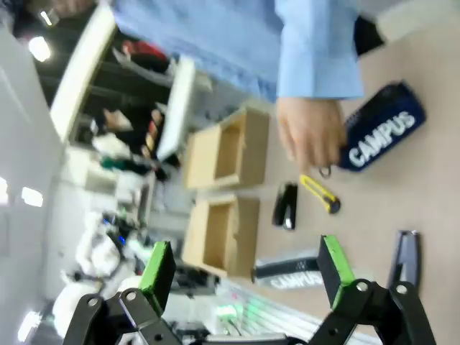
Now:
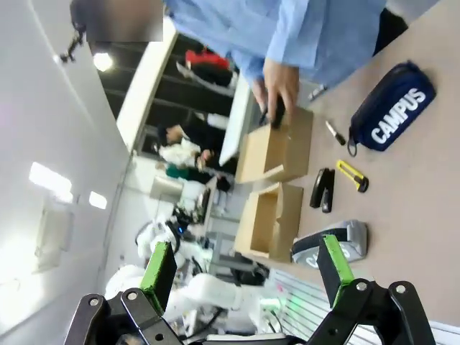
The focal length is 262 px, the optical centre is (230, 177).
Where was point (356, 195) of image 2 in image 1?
[324, 215]
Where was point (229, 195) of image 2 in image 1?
[166, 186]
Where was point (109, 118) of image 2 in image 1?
[43, 108]
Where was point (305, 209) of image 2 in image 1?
[264, 224]
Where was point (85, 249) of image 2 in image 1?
[23, 250]
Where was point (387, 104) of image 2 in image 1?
[372, 124]
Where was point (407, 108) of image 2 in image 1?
[392, 131]
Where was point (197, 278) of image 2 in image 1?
hidden
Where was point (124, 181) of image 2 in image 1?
[57, 174]
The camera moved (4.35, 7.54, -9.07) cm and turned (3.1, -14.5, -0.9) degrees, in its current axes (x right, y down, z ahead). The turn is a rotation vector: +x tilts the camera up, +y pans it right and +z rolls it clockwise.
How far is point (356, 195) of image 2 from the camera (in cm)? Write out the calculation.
Match in image 1: (324, 215)
Lens distortion: too large to triangulate
Depth by eye ≈ 56.5 cm
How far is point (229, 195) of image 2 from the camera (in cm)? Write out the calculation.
Match in image 1: (166, 186)
Lens distortion: small
Corrected for the turn = (166, 186) rotated by (-3.1, 14.5, 0.9) degrees = (233, 199)
Disparity in x = 233 - 229 = 4 px, too small to triangulate
Depth by eye ≈ 474.1 cm
